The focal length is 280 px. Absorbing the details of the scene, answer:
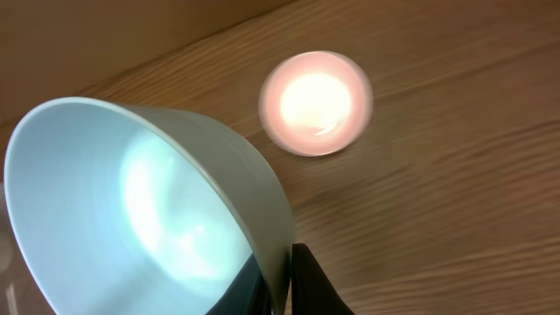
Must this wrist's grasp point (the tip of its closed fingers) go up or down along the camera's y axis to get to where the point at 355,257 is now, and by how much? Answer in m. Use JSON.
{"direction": "down", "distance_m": 0.088}

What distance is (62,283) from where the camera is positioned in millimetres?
116

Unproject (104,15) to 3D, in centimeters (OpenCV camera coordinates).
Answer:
(-19.0, -15.5, 30.8)

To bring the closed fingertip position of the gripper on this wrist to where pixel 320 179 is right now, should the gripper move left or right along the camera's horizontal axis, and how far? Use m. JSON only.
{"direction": "right", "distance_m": 0.054}

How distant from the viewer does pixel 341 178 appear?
0.353 m

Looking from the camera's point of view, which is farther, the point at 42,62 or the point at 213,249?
the point at 42,62

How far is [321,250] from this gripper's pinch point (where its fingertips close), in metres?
0.275

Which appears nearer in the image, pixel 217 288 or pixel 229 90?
pixel 217 288

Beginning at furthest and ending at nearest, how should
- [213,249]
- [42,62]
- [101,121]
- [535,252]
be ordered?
[42,62]
[535,252]
[213,249]
[101,121]

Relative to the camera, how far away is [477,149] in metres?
0.328

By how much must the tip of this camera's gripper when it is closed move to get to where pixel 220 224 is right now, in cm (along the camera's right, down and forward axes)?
(-2.5, -0.4, 3.4)

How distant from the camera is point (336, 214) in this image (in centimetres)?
35.1

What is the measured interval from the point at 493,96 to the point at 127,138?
38.5 centimetres

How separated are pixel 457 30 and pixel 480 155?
153 mm

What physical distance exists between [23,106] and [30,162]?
1.409 ft

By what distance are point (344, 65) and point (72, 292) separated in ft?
1.060

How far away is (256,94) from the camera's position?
378 millimetres

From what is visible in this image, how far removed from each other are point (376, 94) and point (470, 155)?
12.9cm

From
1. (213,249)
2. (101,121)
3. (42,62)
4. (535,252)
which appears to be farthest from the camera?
(42,62)

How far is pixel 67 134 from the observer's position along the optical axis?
0.111 metres

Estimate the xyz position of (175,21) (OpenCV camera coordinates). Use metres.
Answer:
(-0.127, -0.168, 0.352)

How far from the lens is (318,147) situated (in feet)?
1.153

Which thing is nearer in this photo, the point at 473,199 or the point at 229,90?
the point at 473,199

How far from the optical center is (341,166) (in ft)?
1.161

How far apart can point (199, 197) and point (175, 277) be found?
0.153 ft

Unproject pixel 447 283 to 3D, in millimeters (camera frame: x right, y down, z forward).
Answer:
(197, 146, 325)

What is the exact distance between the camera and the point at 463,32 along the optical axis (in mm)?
339
